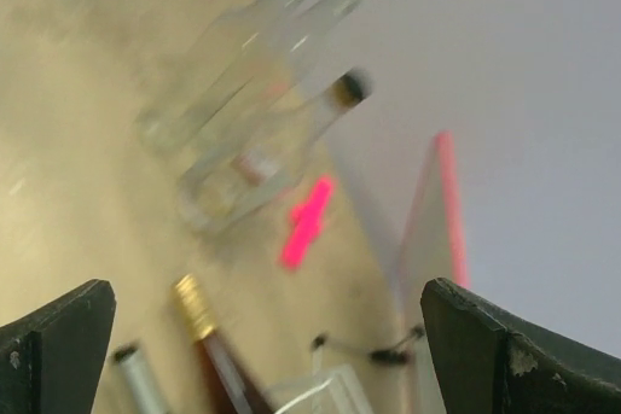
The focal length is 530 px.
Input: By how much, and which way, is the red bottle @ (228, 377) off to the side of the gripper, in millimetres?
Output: 40 to the left
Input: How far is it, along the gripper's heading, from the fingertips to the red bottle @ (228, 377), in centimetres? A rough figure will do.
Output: 12
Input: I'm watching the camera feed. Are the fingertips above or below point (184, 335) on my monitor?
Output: above
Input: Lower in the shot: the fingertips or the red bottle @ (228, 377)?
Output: the red bottle @ (228, 377)
